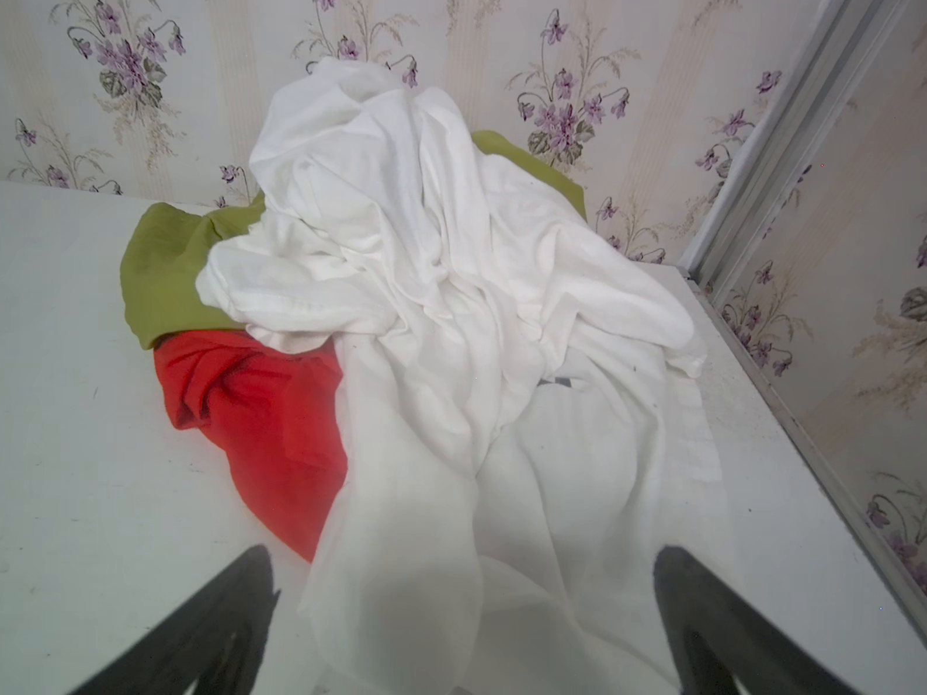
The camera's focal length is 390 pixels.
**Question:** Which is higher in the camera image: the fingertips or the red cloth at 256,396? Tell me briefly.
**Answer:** In the camera image, the red cloth at 256,396 appears higher than the fingertips.

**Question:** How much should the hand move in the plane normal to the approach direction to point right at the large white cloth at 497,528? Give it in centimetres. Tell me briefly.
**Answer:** The gripper should go 2.1 centimetres right and 7.7 centimetres down.

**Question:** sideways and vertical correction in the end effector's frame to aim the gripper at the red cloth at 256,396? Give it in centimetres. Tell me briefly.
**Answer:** Go 11.9 centimetres left and 4.6 centimetres down.

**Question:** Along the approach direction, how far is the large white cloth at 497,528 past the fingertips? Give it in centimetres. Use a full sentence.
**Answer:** The approach-axis offset between the TCP and the large white cloth at 497,528 is 7.3 centimetres.

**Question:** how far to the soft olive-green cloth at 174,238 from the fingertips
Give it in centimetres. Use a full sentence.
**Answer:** The distance from the fingertips to the soft olive-green cloth at 174,238 is 36.1 centimetres.

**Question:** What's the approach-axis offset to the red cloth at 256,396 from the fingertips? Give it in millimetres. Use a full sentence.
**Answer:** Along where the gripper points, the separation between its tips and the red cloth at 256,396 is 135 millimetres.

